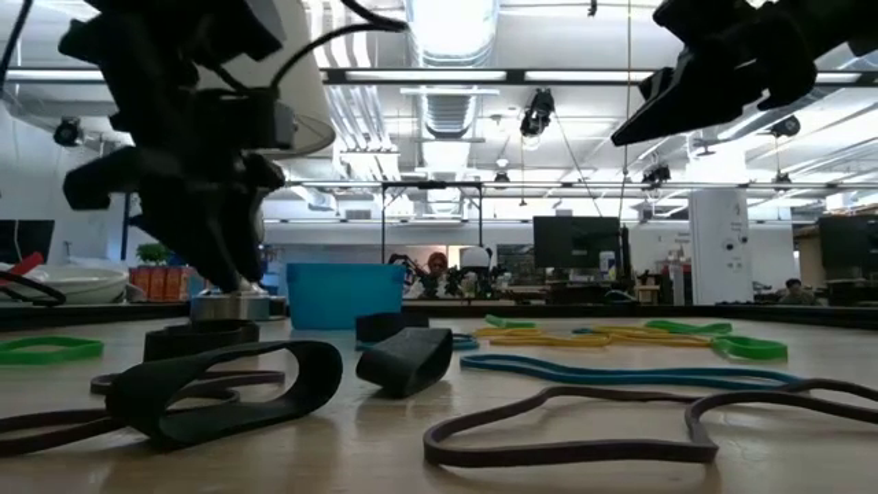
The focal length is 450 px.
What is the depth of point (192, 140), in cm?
30.6
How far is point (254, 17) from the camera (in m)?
0.300
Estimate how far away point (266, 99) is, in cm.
30.8
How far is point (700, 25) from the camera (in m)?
0.355
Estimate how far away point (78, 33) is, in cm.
31.8
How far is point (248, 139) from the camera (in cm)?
30.9
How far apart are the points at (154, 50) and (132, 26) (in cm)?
1.9
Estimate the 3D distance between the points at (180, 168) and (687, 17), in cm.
38.9
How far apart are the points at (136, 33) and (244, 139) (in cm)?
10.3
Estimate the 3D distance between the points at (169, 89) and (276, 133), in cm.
7.7
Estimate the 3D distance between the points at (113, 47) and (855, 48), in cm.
56.7
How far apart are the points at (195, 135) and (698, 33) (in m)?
0.395
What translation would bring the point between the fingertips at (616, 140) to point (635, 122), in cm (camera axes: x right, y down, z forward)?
0.9, -1.1, -1.6
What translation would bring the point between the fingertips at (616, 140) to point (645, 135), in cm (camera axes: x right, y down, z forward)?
1.7, -0.1, -1.6
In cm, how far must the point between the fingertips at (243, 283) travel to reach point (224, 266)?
2.9
